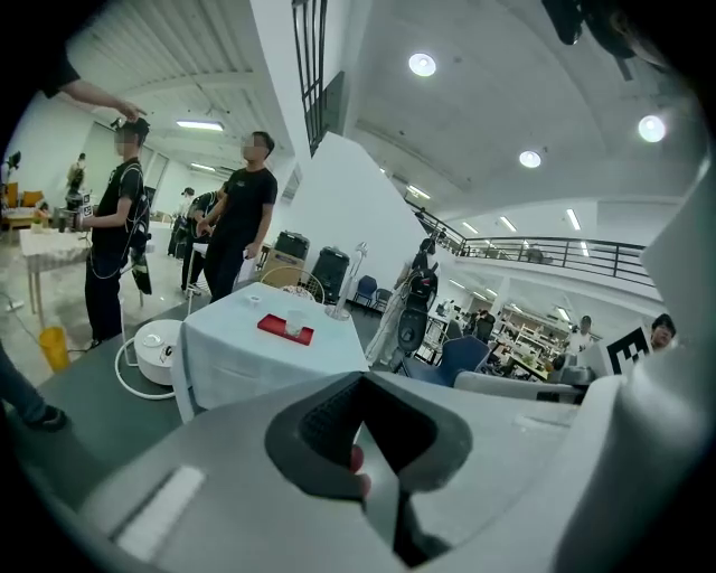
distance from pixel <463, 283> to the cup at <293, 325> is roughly 19.3 feet
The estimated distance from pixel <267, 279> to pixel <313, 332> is 7.9 feet.
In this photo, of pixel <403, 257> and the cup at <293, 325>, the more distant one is pixel <403, 257>.
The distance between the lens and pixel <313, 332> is 2.2 feet.
